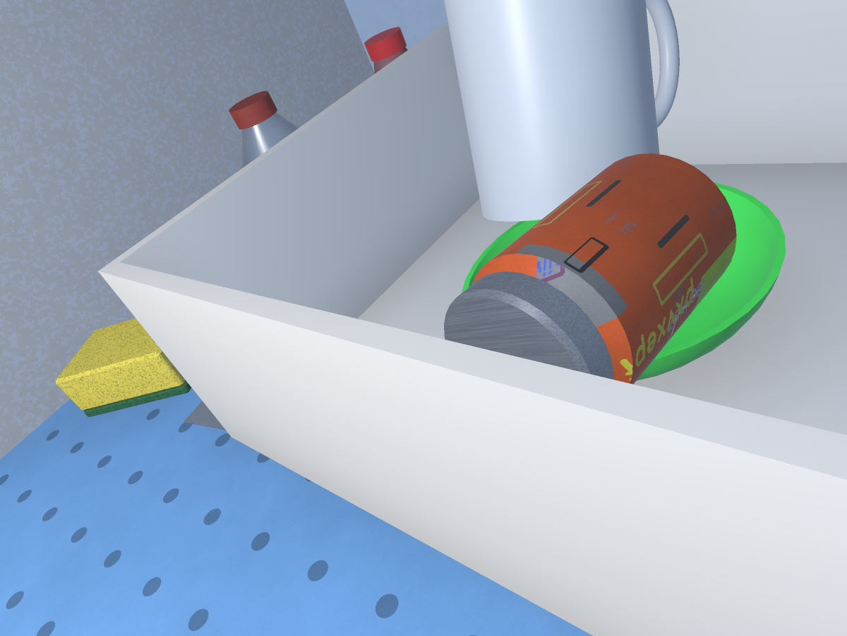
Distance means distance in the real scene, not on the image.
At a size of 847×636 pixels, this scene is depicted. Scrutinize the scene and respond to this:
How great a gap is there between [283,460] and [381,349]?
181mm

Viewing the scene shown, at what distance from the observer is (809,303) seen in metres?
0.28

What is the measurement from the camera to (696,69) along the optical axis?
365 mm

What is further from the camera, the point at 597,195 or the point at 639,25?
the point at 639,25

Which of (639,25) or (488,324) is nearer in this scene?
(488,324)

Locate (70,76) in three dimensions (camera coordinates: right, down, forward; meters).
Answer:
(-0.400, -0.273, 0.725)

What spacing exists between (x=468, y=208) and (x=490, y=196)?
0.16 m

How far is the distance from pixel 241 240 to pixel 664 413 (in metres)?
0.28

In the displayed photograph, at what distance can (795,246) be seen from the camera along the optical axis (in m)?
0.31

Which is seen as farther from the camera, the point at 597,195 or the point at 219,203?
the point at 219,203

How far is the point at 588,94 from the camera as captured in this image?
27.4 cm

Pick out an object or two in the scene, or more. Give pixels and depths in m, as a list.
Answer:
- sponge (120, 371): 0.418 m

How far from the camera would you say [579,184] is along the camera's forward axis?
0.29m

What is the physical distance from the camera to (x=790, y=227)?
324mm

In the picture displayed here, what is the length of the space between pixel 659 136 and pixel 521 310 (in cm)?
27.6

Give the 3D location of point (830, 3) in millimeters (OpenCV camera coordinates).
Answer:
(194, -150, 306)

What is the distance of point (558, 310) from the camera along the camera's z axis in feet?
0.61

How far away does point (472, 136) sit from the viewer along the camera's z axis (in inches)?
12.35
